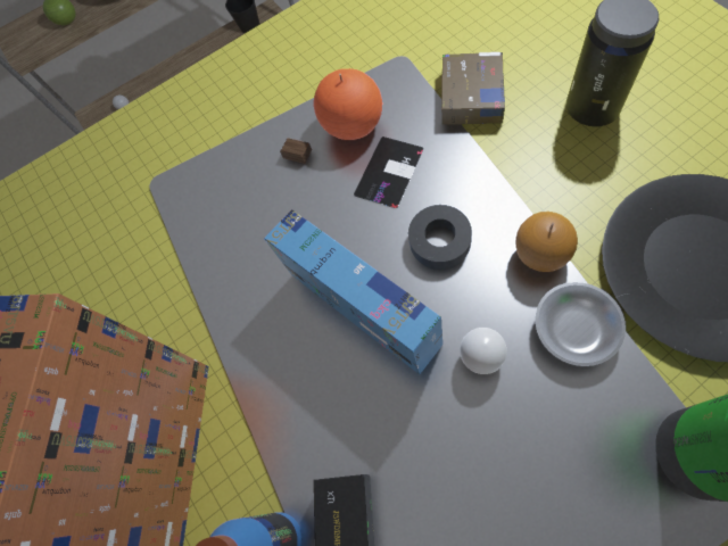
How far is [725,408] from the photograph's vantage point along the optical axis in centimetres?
32.0

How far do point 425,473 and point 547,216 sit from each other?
0.26 m

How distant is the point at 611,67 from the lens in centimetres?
47.2

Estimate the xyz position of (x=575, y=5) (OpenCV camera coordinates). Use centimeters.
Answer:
(27.5, -34.9, 63.2)

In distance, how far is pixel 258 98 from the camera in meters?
0.65

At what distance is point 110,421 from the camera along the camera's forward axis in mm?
370

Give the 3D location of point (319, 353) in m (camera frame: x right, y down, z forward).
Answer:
(-0.044, 0.080, 0.504)

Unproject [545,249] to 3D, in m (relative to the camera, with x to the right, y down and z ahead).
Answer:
(0.169, -0.022, 0.455)

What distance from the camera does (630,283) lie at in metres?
0.47

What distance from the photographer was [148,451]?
41.2 cm

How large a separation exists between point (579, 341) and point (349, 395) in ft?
0.74

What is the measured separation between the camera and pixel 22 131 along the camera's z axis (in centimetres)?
200.4

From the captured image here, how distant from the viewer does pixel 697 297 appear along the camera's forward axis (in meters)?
0.46

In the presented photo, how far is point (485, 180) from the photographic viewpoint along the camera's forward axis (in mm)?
550

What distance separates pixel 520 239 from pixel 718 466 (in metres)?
0.24
